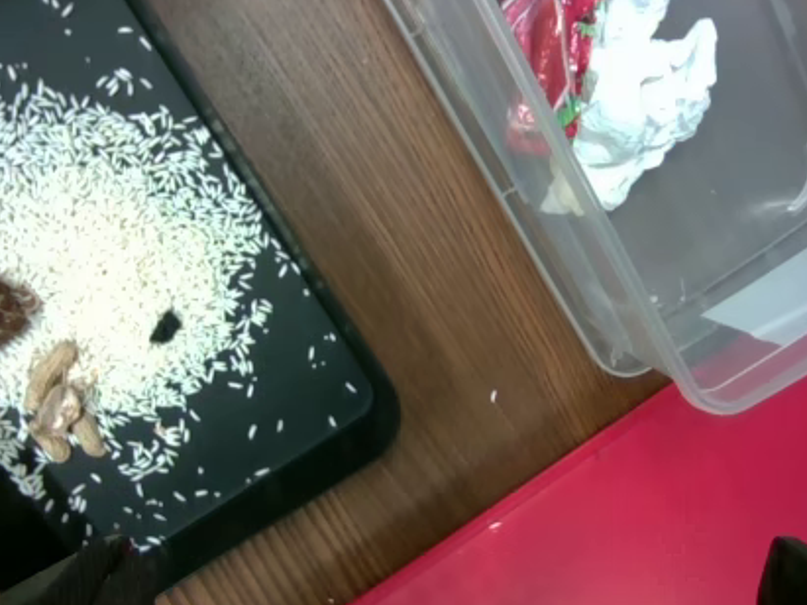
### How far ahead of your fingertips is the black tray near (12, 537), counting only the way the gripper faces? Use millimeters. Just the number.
154

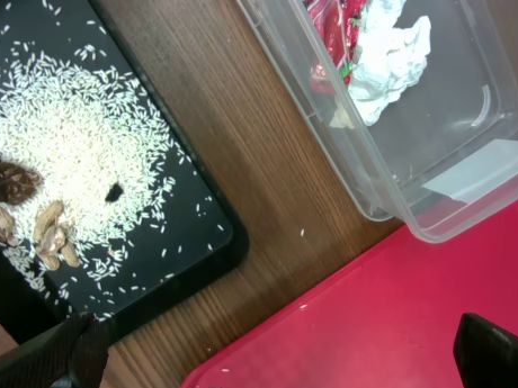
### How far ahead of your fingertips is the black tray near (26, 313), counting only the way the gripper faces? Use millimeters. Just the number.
154

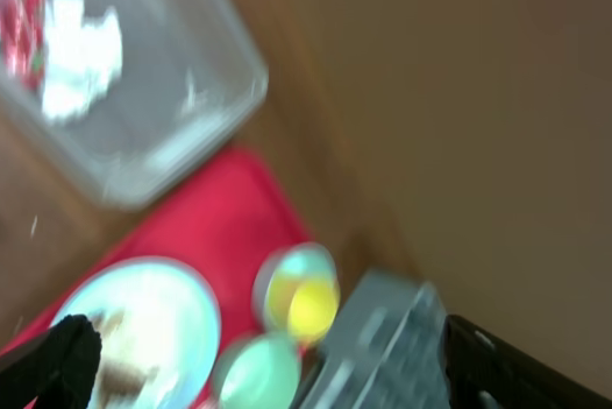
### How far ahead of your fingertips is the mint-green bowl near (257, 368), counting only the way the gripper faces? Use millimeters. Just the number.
277

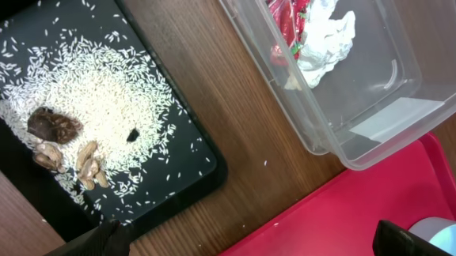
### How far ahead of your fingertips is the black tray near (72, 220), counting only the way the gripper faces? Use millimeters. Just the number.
153

